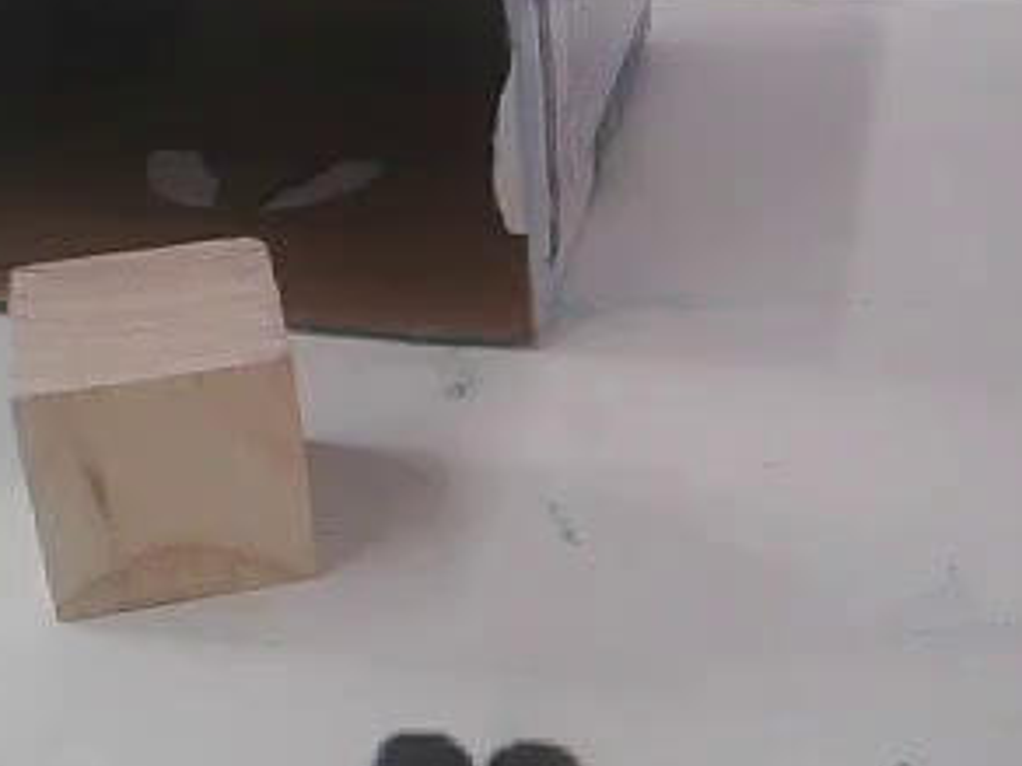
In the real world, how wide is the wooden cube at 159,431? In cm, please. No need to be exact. around 6 cm
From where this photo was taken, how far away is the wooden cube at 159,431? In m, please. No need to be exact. around 0.37 m
